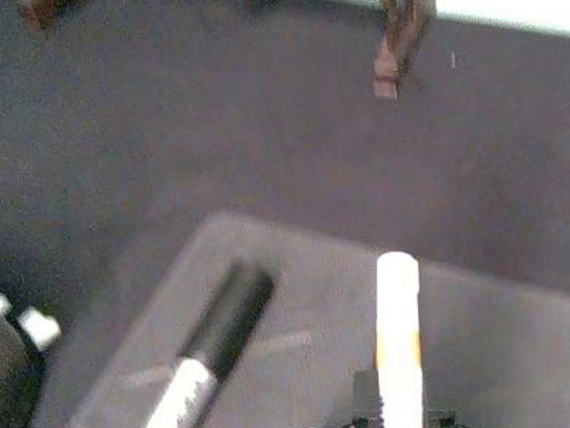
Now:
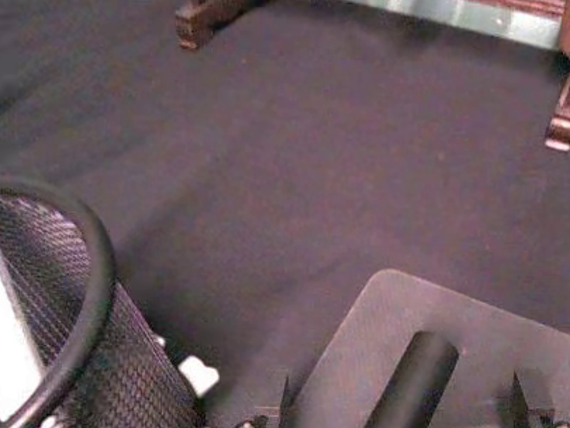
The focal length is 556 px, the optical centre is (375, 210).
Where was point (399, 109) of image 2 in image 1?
[241, 70]
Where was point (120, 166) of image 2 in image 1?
out of view
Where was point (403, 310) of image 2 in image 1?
[232, 246]
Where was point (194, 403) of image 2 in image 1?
[28, 345]
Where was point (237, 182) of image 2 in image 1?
[81, 151]
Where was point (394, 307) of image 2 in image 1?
[225, 245]
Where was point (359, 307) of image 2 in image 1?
[192, 248]
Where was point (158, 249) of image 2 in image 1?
[1, 219]
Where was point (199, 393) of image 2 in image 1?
[37, 339]
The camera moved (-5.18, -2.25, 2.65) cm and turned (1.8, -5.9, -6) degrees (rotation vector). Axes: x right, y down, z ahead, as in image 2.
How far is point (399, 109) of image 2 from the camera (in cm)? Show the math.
In image 1: (241, 70)
Lens distortion: small
Corrected for the turn = (241, 70) rotated by (-1.8, 5.9, 6) degrees = (315, 81)
Shift in x = 315 - 399 = -84 px
Pixels from centre = 315 - 375 = -60 px
Depth = (focal length × move right - pixels from centre × move ahead) / shift = (556 × (-5.18) - (-60) × 2.65) / (-84) = (-2880.08 - (-159)) / (-84) = -2721.08 / (-84) = 32.4 cm
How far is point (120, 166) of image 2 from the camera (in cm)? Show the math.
In image 1: out of view, so can't triangulate
Depth by eye ≈ 29.5 cm
